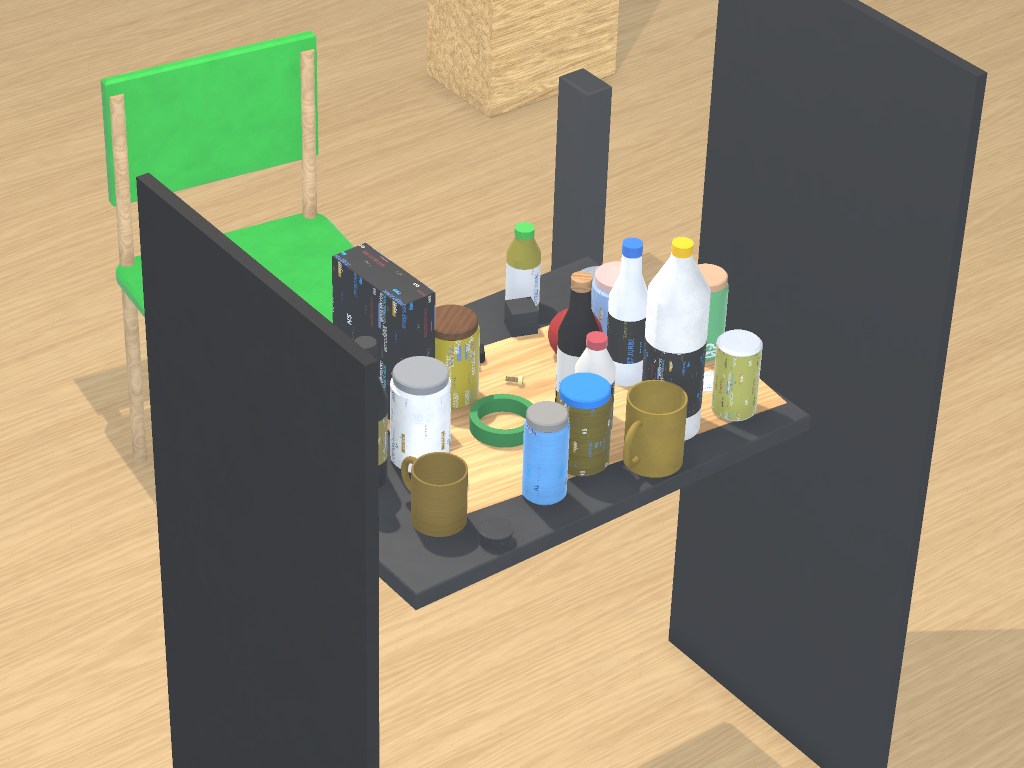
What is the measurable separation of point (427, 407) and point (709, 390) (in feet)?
1.580

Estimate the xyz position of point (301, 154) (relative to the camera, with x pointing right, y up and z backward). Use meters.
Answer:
(-0.401, 0.437, -5.183)

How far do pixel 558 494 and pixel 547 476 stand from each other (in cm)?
4.0

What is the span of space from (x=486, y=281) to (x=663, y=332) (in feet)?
7.074

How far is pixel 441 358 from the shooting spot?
3900 mm

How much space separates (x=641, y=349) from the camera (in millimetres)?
3987

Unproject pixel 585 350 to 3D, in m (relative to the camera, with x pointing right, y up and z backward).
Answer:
(0.103, 0.047, -3.831)

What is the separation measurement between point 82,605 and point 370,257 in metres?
1.397

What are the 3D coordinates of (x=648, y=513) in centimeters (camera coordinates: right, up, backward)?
(26.5, -25.1, -528.1)

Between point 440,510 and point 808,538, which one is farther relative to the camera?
point 808,538

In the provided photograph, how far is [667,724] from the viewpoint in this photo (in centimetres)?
479.1

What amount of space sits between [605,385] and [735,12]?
2.420 feet

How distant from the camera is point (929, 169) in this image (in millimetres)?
3954

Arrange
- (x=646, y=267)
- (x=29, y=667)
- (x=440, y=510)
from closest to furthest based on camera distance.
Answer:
(x=440, y=510) → (x=29, y=667) → (x=646, y=267)

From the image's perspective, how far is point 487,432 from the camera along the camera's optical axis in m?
3.876

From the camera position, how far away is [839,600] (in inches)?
177.09

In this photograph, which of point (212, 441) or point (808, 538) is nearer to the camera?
point (212, 441)

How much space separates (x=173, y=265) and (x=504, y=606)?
154.8 cm

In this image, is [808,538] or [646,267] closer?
[808,538]

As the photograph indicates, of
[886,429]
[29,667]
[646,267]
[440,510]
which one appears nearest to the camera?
[440,510]

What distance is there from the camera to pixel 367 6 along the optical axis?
6.968 m

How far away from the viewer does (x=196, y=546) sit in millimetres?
3931

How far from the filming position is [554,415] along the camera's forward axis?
3711 millimetres
